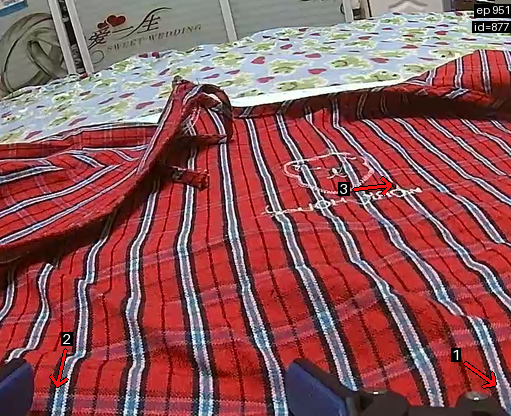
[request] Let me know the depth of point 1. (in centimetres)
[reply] ~11.2 centimetres
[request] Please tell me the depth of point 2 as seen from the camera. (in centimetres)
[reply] ~14.1 centimetres
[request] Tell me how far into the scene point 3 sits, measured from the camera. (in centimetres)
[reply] ~24.6 centimetres
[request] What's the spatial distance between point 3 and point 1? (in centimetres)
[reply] ~14.7 centimetres
